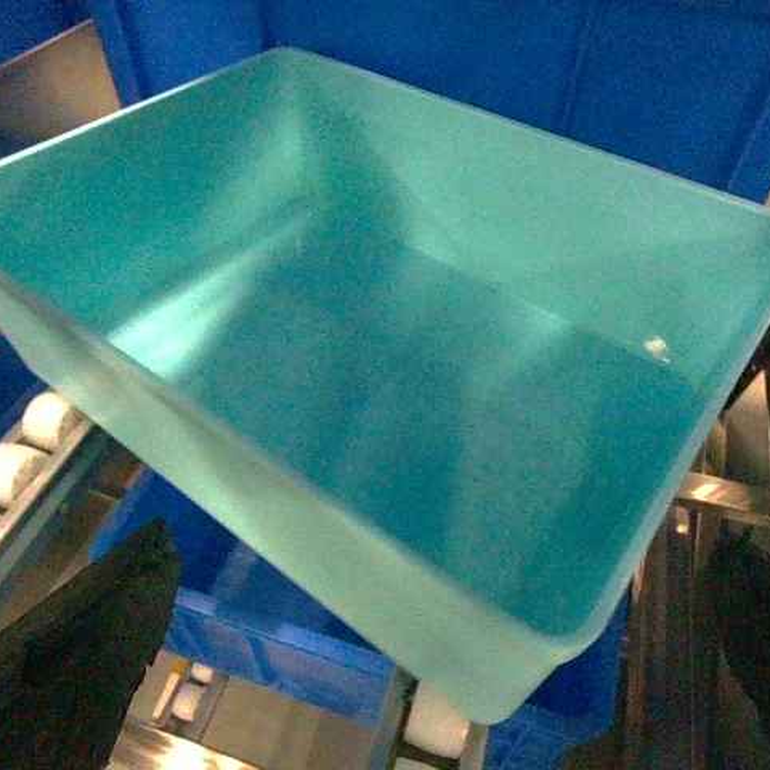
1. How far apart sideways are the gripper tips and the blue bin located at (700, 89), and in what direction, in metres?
Right: 0.161 metres
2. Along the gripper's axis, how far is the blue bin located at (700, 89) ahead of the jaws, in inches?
12.7 inches
